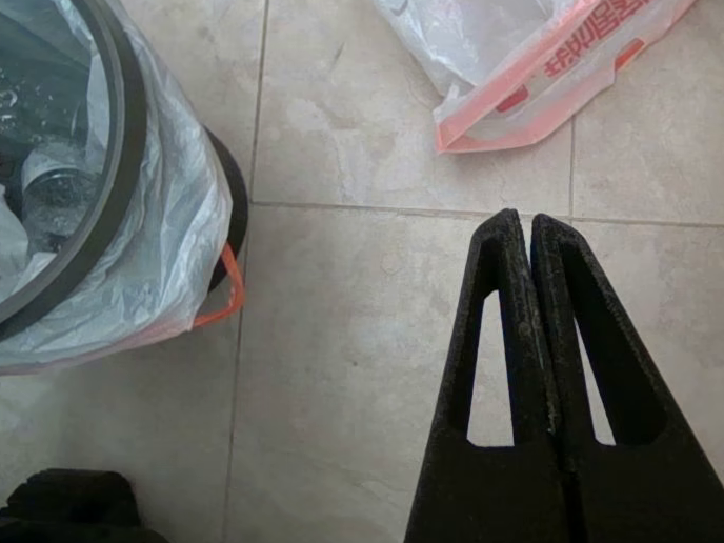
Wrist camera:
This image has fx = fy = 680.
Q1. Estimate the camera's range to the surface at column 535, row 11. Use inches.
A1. 20.5

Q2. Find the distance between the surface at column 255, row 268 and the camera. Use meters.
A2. 0.685

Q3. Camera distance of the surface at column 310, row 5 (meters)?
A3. 0.702

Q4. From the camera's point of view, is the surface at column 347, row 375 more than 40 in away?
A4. No.

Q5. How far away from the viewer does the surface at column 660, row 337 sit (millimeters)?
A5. 611

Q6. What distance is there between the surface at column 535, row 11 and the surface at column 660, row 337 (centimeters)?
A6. 32.1

